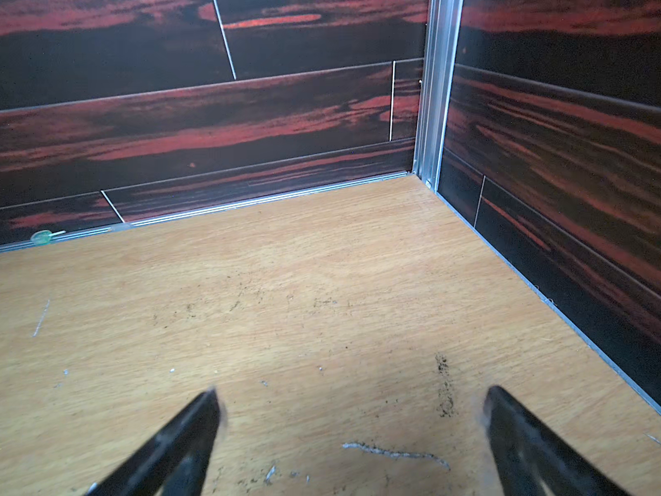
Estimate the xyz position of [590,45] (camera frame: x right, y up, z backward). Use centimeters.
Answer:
(21.6, 15.7, -22.0)

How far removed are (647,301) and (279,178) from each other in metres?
0.46

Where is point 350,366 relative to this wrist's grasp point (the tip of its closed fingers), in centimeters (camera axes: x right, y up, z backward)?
(1.2, -3.8, -12.6)

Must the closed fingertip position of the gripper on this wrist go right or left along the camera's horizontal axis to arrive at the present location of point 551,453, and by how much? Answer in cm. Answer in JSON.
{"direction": "right", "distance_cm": 4.7}

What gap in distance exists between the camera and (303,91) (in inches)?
16.09

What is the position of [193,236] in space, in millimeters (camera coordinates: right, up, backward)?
(-186, 15, -388)

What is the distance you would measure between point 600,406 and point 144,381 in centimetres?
33.7

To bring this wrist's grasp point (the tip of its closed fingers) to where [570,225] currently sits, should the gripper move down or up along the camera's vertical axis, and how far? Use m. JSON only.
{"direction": "up", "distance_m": 0.071}

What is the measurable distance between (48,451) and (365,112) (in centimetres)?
48.5

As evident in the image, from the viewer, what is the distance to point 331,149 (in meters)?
0.47

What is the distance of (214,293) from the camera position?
30.3 cm

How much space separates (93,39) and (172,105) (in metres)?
0.09

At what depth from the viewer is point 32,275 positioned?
358 millimetres

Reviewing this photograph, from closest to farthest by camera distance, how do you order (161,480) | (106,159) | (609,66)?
(161,480) < (609,66) < (106,159)

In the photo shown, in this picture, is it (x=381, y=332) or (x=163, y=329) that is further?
(x=163, y=329)

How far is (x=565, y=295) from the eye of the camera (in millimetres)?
278

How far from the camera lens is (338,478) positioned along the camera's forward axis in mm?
168

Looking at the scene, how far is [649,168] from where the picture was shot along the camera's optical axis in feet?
0.64

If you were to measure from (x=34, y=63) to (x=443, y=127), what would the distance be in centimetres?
51.8

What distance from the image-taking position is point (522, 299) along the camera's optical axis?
25.4cm

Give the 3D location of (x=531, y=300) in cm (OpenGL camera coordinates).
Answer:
(18.9, -4.6, -25.3)

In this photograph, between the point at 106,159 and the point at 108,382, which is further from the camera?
the point at 106,159

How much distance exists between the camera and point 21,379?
9.70 inches

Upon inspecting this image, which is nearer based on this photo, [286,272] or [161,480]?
[161,480]

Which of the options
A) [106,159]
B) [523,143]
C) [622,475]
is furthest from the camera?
[106,159]

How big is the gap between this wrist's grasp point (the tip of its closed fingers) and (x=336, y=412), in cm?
11.6

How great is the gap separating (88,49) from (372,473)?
485 millimetres
